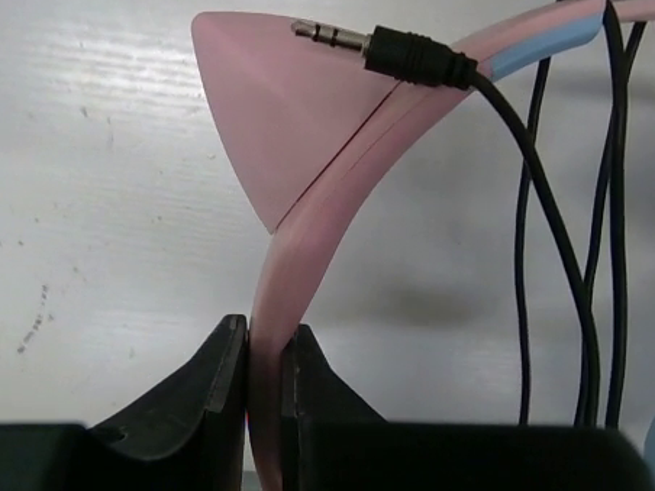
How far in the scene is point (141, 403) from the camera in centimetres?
8.7

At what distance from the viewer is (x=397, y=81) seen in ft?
0.385

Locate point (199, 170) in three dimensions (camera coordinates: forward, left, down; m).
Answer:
(0.253, 0.057, -0.034)

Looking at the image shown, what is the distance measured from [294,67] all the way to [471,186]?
0.501 ft

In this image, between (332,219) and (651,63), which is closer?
(332,219)

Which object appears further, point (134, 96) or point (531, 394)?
point (531, 394)

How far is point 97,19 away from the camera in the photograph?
238mm

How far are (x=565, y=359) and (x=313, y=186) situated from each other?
20.6cm

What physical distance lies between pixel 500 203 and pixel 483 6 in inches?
3.25

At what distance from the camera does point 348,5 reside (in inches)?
9.43

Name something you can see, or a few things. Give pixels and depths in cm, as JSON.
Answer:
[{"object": "pink headband", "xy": [326, 197], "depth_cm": 11.6}, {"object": "cat ear", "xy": [276, 118], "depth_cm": 12.1}]

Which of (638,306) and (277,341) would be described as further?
(638,306)

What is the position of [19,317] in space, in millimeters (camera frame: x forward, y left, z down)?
(266, 150, 35)

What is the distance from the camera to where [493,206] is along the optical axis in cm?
25.9

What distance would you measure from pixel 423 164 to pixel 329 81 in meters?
0.141

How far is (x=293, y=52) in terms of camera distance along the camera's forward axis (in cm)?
12.2

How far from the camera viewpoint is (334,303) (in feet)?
0.875

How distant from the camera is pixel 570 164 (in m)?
0.255
